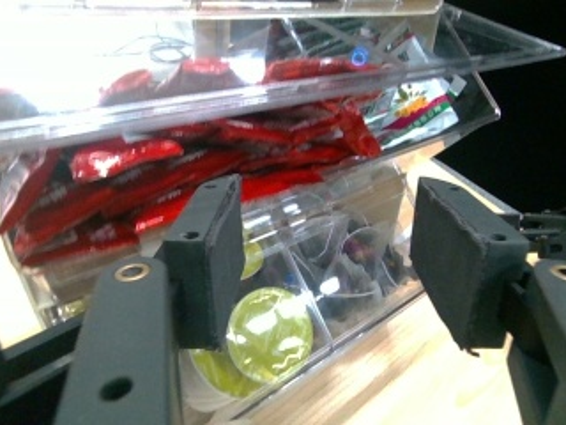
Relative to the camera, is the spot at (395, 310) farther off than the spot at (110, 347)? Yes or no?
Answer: Yes.
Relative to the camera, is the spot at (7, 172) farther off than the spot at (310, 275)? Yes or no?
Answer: No.
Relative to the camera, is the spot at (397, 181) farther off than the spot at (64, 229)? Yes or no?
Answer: Yes.
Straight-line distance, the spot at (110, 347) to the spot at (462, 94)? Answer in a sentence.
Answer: The distance is about 258 mm.
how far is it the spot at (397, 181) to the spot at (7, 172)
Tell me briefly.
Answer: Somewhere around 273 mm.
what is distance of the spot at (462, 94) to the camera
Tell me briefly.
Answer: Approximately 248 mm.
